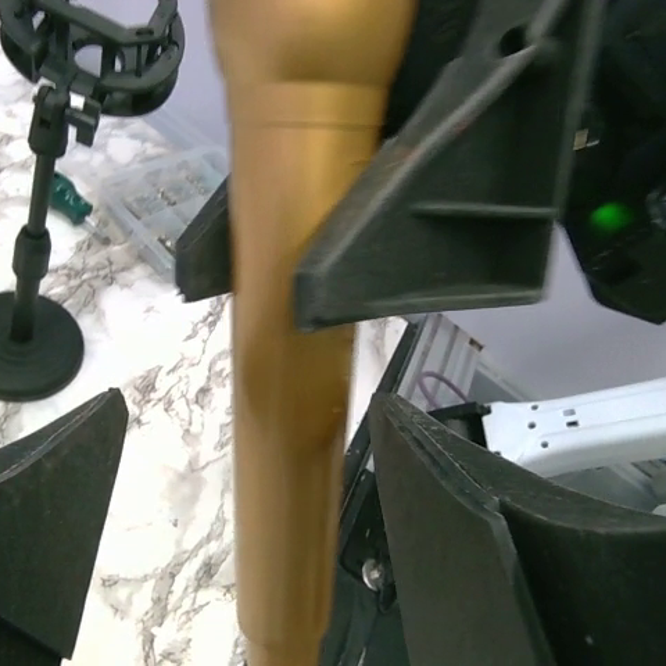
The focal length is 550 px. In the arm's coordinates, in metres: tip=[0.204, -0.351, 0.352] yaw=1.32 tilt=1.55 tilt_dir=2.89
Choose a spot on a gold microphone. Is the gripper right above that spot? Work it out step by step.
Gold microphone: at (308, 65)
Where the gripper would land: (251, 408)
Gap right in the image ≈ -0.020 m, ignoring height (the point only appears right of the landing spot because of the viewpoint)
Gap up in the image ≈ 0.032 m
Image right, in the arm's axes = (cos(yaw), sin(yaw)) = (cos(1.32), sin(1.32)) = (0.248, 0.969)
Image up, in the arm's axes = (-sin(yaw), cos(yaw)) = (-0.969, 0.248)
Move = gap right × image right + gap up × image up = -0.020 × (0.248, 0.969) + 0.032 × (-0.969, 0.248) = (-0.036, -0.011) m
New position = tip + move = (0.204, -0.351) + (-0.036, -0.011) = (0.168, -0.362) m
Distance to move = √((-0.036)² + (-0.011)²) = 0.038 m
Lined up (within 0.02 m)? 0.038 ≥ 0.02, so no
